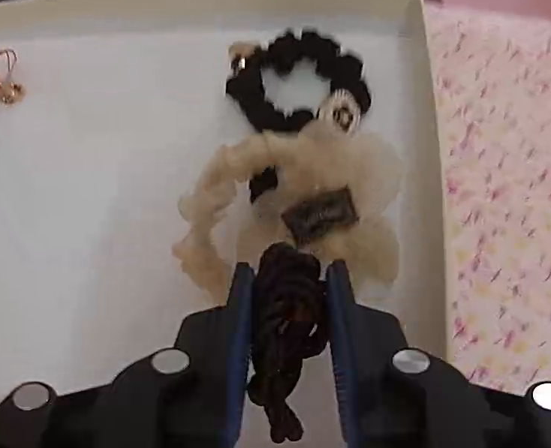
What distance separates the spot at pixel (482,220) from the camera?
about 0.183 m

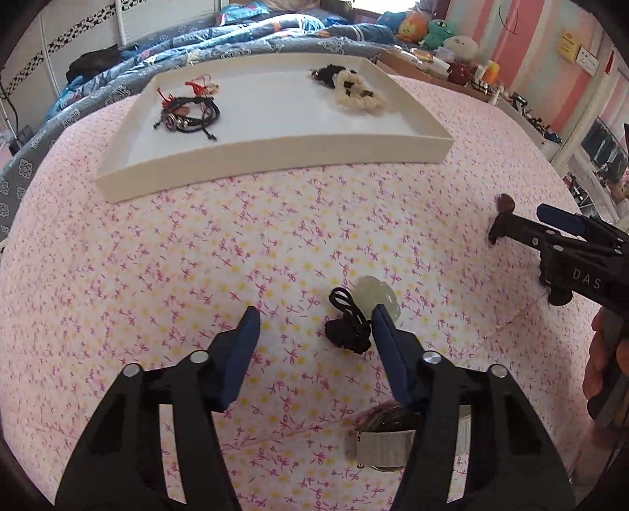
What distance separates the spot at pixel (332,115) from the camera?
about 0.239 m

